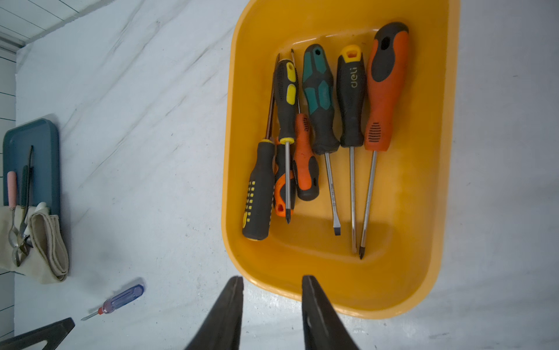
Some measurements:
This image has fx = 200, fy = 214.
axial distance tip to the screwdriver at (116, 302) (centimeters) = 12.6
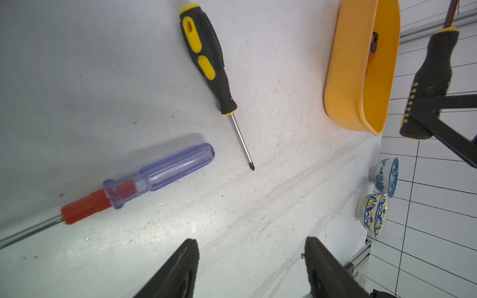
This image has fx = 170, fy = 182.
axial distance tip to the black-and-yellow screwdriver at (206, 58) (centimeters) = 8.9
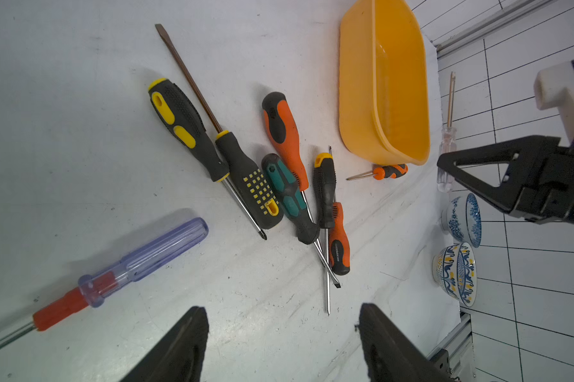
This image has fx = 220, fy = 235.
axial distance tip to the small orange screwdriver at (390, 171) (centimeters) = 27.1
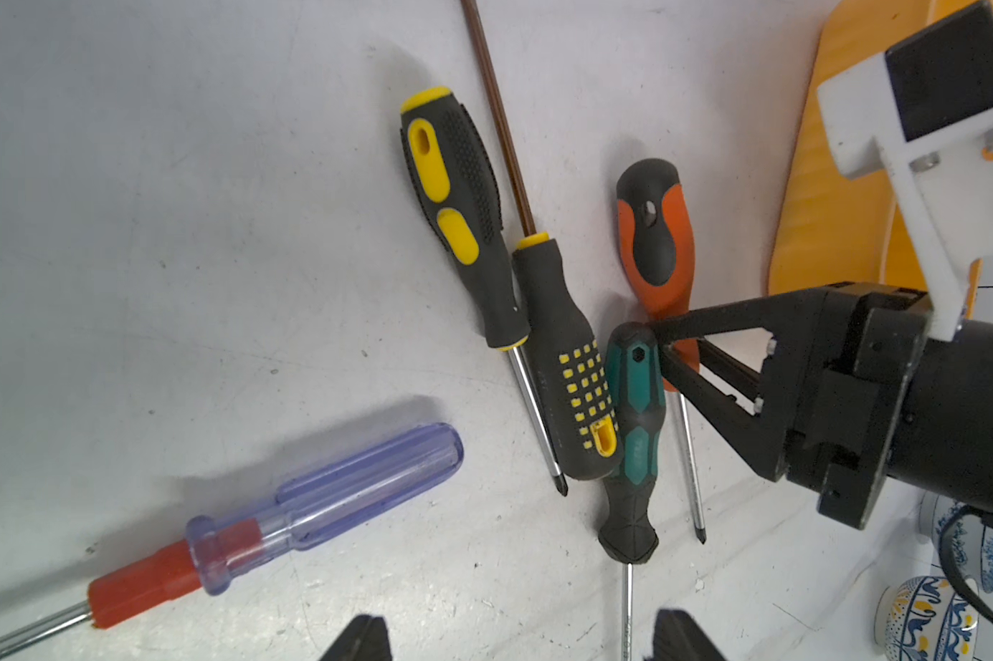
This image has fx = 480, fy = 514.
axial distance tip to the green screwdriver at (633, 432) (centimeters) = 10.8
